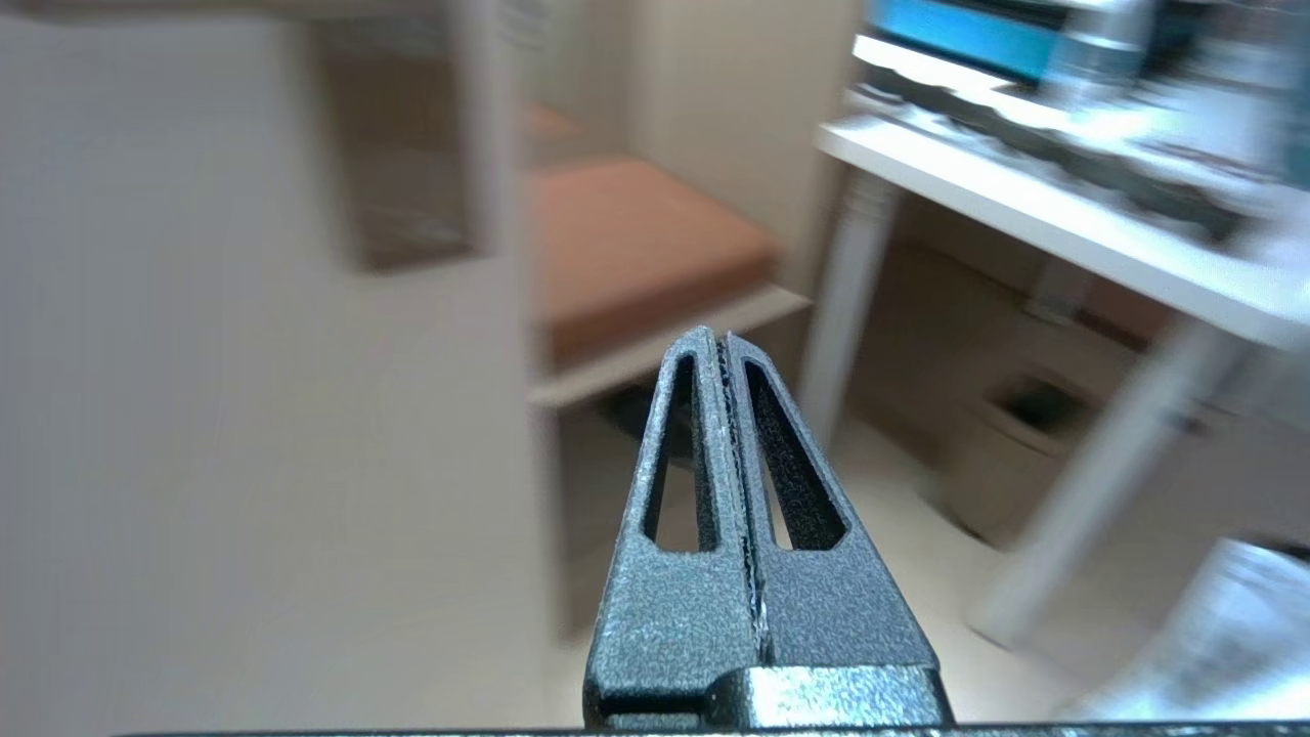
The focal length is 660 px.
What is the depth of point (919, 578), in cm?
122.5
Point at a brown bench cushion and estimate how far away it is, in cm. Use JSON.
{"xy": [652, 252], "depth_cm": 105.5}
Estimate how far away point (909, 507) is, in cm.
134.9
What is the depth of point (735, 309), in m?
1.116
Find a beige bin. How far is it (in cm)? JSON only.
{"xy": [1020, 431], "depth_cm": 113.8}
